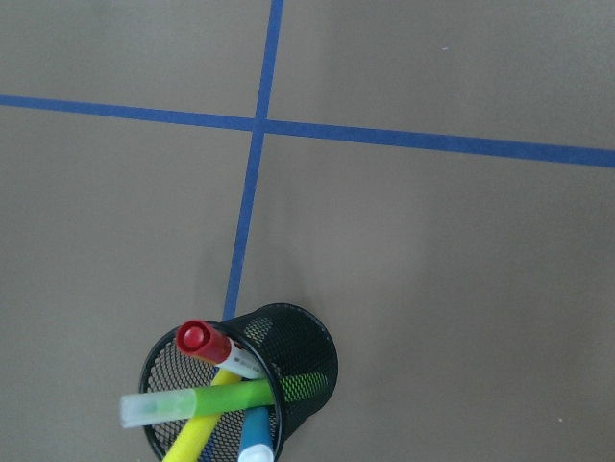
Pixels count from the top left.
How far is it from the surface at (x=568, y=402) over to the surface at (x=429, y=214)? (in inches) It comes to 5.3in.
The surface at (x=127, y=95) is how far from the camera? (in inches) About 14.9in from the camera.
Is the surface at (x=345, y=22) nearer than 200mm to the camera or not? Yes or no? No.
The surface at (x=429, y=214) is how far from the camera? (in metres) Looks like 0.285m.
